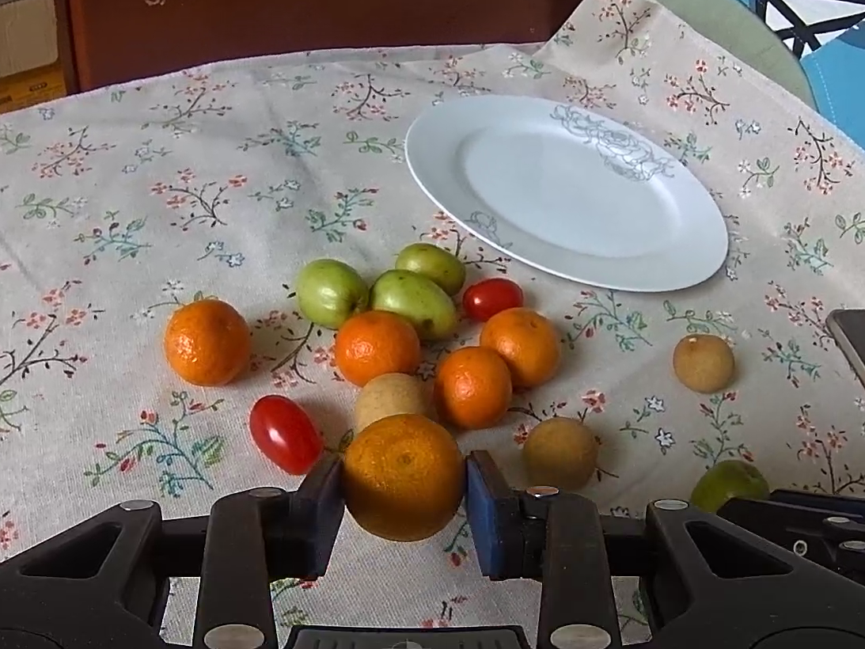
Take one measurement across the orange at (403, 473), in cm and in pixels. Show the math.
True size: about 3.2 cm
Opposite edges: (403, 414), (403, 540)
Size in pixels = 540 - 414 = 126 px
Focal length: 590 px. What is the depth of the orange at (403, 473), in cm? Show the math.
Depth = focal length * true size / size in pixels = 590 * 3.2 / 126 = 15.0 cm
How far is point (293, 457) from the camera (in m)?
0.191
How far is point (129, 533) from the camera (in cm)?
8.3
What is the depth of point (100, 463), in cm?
18.6
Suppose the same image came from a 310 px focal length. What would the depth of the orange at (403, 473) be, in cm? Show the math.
Depth = focal length * true size / size in pixels = 310 * 3.2 / 126 = 7.9 cm
